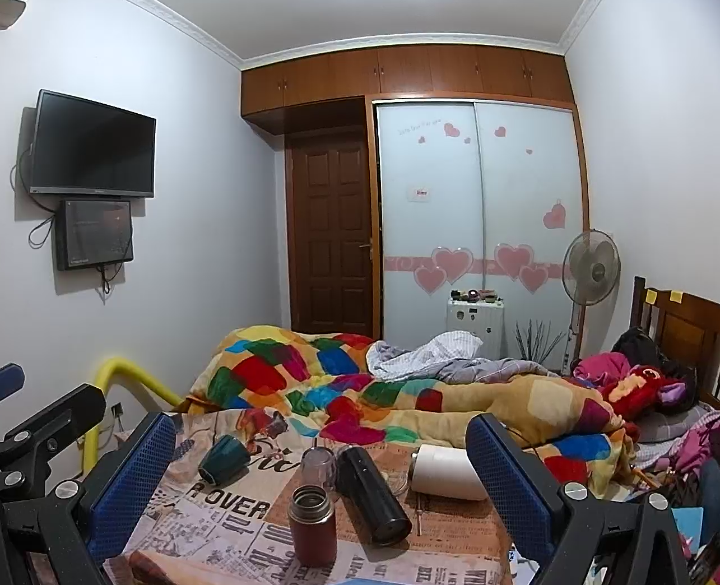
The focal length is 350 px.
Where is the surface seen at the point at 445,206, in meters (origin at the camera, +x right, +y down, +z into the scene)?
(0.590, -0.586, 2.267)

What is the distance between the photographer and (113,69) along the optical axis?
3.650ft

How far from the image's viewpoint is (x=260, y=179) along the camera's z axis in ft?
9.267

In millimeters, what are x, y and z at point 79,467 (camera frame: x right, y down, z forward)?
(-1191, 742, 981)

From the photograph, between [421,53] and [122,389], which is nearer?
[122,389]

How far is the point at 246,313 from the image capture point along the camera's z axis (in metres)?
2.619

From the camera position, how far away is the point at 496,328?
195.4 cm

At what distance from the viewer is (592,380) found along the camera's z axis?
1161 millimetres

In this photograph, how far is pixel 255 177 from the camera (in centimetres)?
270.8

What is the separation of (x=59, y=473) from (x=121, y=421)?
0.452 meters

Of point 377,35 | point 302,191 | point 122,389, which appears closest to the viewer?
point 122,389

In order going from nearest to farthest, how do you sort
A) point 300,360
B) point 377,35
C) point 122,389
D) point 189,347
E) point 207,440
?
point 207,440
point 300,360
point 122,389
point 189,347
point 377,35

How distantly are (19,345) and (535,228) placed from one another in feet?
9.374

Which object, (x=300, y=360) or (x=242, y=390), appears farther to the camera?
(x=300, y=360)

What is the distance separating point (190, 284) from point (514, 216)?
213.8cm

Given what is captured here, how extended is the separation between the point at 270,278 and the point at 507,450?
3081 millimetres

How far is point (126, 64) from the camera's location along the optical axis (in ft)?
3.882

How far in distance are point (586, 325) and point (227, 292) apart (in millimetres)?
2569

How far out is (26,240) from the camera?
83.1 cm

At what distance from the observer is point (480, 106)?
6.854 ft

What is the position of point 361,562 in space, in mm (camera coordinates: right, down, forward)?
(14, 367, 369)

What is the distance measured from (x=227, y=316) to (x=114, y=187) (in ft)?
4.317

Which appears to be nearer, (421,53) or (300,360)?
(300,360)
